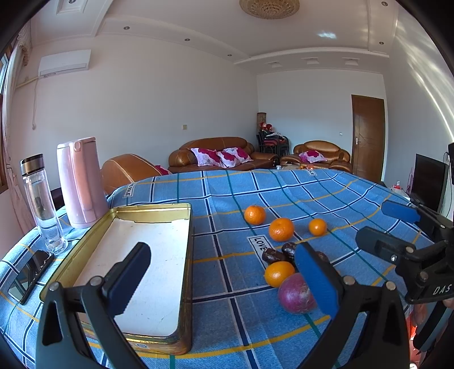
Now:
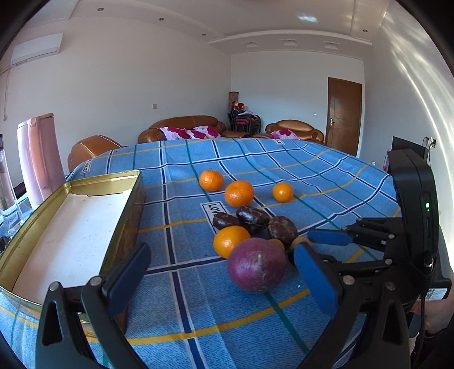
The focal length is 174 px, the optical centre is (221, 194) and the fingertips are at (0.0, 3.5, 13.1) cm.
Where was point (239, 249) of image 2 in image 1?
[289, 282]
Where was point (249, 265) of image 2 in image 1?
[297, 294]
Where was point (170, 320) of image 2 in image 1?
[231, 336]
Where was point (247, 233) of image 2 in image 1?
[292, 267]
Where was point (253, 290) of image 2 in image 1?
[297, 312]
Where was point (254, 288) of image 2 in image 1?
[299, 310]
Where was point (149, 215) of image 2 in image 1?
[201, 246]
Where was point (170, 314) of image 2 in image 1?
[231, 332]
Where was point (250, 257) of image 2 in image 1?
[298, 288]
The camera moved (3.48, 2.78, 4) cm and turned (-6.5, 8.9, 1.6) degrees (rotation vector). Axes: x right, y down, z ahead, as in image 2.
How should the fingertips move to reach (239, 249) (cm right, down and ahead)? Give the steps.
Same point in image 1: (289, 282)
Lens distortion: too large to triangulate
Estimated depth ≈ 13.8 cm
Right of the camera ≈ 1.5 cm
Down from the camera ≈ 4.6 cm
From the fingertips = (right, down, depth) − fingertips = (1.5, 4.6, 13.8) − (0.0, 3.5, 13.1) = (1.5, 1.1, 0.7) cm
If I closed now, would that point be between the fingertips? maybe
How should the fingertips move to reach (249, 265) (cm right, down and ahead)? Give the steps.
Same point in image 1: (297, 294)
Lens distortion: too large to triangulate
Estimated depth ≈ 12.2 cm
Right of the camera ≈ 2.1 cm
Down from the camera ≈ 5.4 cm
From the fingertips = (right, down, depth) − fingertips = (2.1, 5.4, 12.2) − (0.0, 3.5, 13.1) = (2.1, 1.9, -0.9) cm
If I closed now, would that point be between the fingertips? maybe
